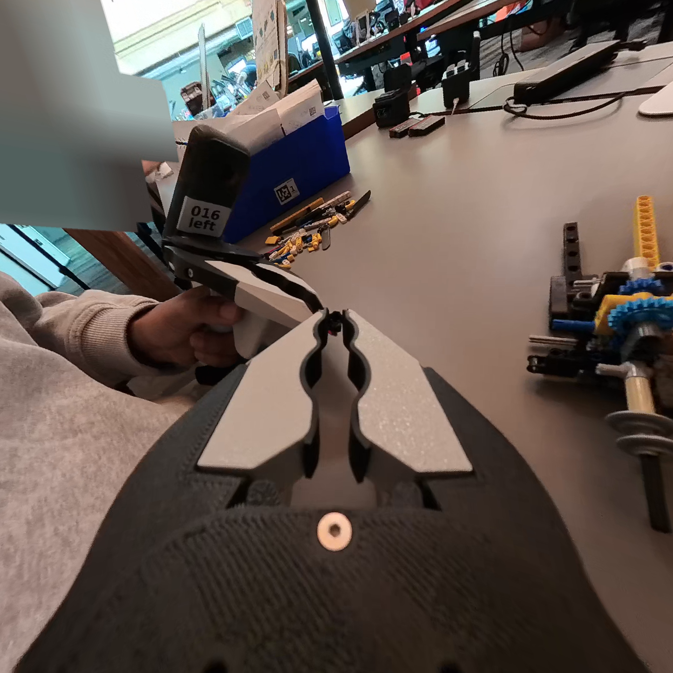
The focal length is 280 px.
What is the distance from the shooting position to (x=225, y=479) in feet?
0.203

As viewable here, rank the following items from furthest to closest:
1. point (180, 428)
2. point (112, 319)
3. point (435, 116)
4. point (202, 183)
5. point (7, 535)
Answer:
point (435, 116) > point (112, 319) > point (202, 183) > point (7, 535) > point (180, 428)

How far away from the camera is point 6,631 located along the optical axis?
101 mm

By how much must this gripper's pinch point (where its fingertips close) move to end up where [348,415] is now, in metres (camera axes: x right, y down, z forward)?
(0.009, 0.070, 0.044)

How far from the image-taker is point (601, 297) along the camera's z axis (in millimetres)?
140

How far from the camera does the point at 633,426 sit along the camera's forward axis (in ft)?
0.344

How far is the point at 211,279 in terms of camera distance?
0.605 feet

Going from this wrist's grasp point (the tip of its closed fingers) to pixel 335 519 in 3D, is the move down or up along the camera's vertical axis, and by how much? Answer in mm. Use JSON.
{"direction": "down", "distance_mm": 48}

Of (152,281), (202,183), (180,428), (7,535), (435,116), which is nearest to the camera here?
(180,428)

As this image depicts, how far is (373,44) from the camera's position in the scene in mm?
2027

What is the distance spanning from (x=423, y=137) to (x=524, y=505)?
626mm

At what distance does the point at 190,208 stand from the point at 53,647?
25.1 cm

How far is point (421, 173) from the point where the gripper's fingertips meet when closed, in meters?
0.372

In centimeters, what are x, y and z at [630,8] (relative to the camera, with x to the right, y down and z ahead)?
(140.7, -157.1, 135.2)

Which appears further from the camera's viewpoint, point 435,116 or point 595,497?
point 435,116

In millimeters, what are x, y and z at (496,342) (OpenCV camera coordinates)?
(109, 4, 193)

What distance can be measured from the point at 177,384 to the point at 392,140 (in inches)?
23.82

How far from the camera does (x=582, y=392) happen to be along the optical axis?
6.06 inches

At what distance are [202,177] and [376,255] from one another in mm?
182

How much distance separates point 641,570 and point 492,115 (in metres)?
0.598

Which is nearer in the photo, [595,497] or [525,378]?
[595,497]

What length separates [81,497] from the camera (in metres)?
0.144

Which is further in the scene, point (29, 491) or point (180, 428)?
point (29, 491)

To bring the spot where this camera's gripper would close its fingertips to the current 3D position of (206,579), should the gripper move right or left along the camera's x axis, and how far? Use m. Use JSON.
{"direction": "left", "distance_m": 0.020}

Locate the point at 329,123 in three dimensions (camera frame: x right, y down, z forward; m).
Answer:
(-0.011, -0.354, 0.471)

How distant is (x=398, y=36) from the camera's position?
6.261ft

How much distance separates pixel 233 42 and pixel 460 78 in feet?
20.202
